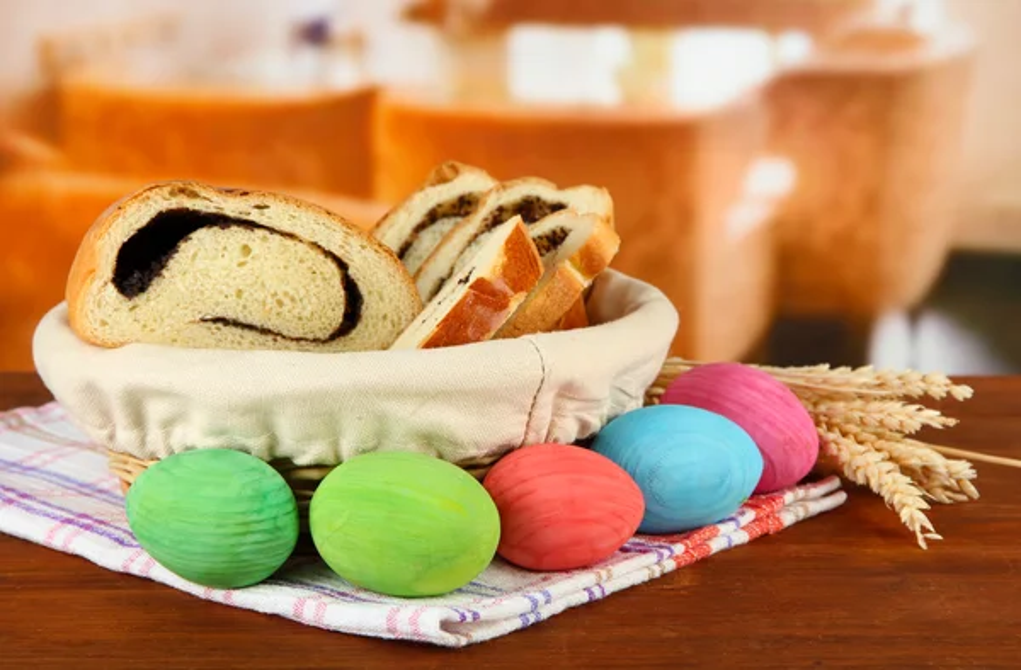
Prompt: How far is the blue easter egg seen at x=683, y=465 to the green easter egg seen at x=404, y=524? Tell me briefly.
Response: Somewhere around 11.5 centimeters.

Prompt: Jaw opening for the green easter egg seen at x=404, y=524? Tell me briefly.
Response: Somewhere near 4.4 centimeters.

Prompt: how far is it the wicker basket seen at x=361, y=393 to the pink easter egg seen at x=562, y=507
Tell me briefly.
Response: Looks like 7.5 centimeters.

